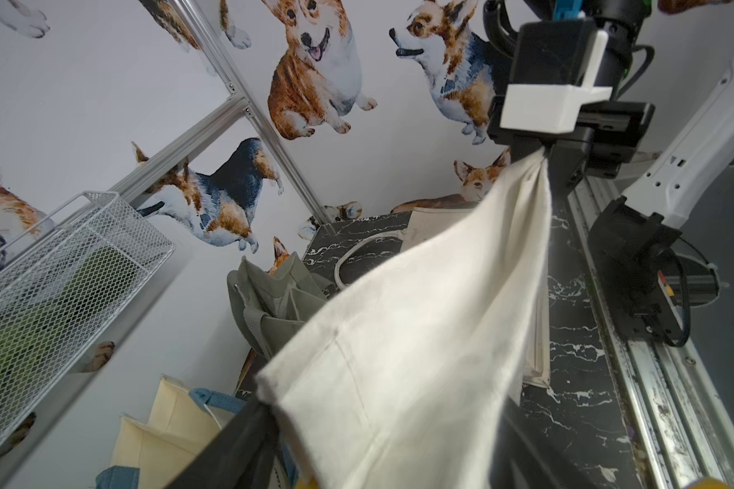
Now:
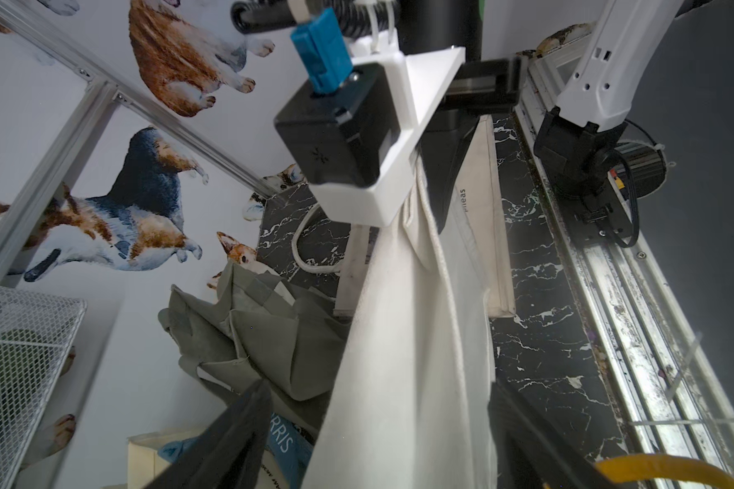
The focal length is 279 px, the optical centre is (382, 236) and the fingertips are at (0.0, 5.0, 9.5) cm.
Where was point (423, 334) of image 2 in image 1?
[496, 283]
